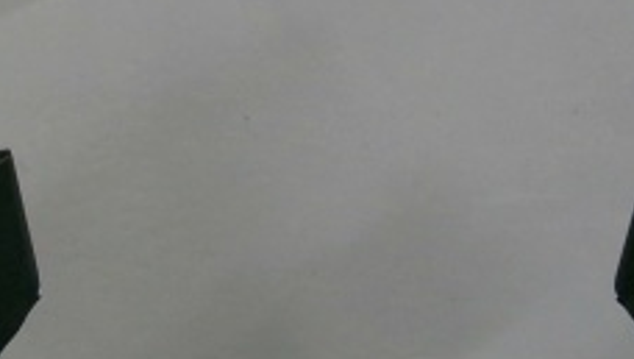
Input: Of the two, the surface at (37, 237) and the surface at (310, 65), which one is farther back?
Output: The surface at (310, 65).
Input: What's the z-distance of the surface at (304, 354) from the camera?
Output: 14.8 centimeters.
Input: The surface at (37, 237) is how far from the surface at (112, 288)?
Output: 2.6 centimeters.
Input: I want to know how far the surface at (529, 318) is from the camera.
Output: 15.7 centimeters.
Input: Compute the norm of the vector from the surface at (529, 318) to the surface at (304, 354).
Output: 6.0 centimeters.
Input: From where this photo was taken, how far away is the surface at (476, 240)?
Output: 16.7 centimeters.
